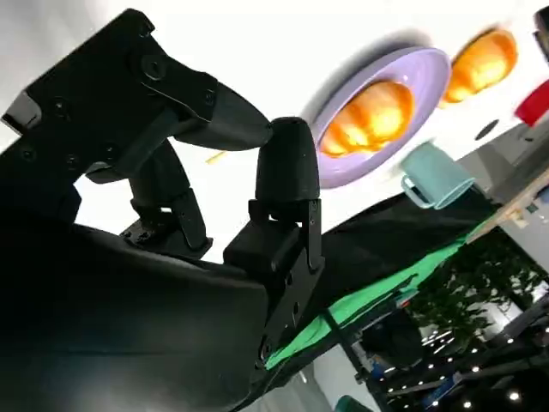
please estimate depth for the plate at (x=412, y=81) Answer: ~0.376 m
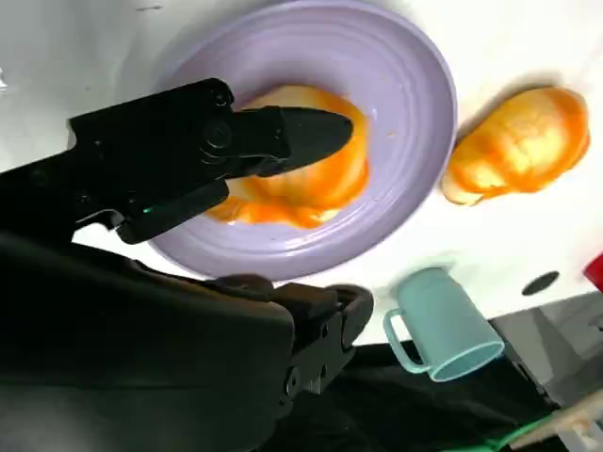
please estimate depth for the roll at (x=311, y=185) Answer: ~0.195 m
